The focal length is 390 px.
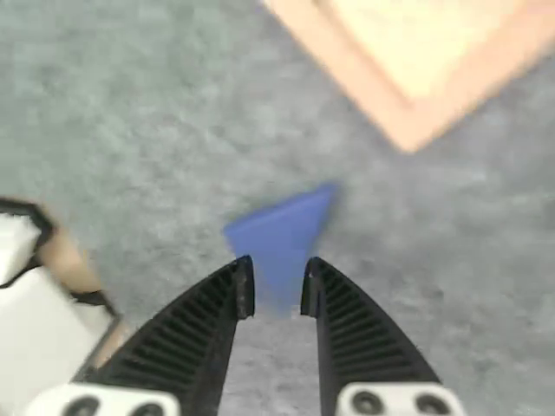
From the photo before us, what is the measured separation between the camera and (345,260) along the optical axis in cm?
15.7

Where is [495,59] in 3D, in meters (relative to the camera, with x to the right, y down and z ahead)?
(0.057, -0.041, 0.107)

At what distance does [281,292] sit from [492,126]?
0.101 metres

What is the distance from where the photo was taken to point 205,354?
0.087 metres

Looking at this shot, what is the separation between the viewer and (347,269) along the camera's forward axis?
15.9cm

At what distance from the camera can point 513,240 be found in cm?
14.2

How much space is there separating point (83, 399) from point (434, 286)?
0.425 ft

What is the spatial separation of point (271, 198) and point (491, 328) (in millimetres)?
107

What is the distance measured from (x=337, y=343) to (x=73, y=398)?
55mm

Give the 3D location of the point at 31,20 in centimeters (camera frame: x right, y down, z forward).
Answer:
(-8.4, -6.2, 12.8)

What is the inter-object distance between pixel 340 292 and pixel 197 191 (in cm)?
7.0

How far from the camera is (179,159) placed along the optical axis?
14.5 cm

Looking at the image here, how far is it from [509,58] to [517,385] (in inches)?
5.79

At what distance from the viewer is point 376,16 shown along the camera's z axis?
0.370ft

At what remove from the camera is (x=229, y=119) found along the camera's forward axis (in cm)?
13.5

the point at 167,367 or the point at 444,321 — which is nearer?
the point at 167,367

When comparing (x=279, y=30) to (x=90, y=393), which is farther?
(x=279, y=30)

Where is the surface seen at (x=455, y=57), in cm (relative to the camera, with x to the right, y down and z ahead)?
(5.0, -4.4, 11.5)

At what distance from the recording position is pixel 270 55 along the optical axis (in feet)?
0.404

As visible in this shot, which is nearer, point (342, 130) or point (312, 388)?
point (342, 130)

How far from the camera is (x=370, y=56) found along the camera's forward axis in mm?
117

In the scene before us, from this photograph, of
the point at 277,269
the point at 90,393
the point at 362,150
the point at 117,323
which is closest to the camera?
the point at 90,393

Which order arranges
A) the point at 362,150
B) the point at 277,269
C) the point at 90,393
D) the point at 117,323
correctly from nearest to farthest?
1. the point at 90,393
2. the point at 362,150
3. the point at 277,269
4. the point at 117,323
